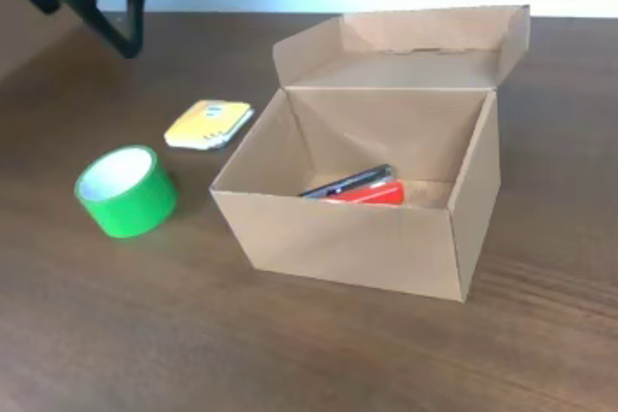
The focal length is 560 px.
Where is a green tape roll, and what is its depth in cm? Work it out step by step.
Position in the image: (126, 195)
Edges: (91, 216), (163, 169)
Apparent size = sqrt((163 - 91)^2 + (216 - 169)^2) = 86 px
Real size: about 8.6 cm
Depth = focal length * real size / apparent size = 560 * 8.6 / 86 = 56.0 cm
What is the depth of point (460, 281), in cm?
41.6
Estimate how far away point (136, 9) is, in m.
0.39
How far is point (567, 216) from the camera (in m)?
0.46
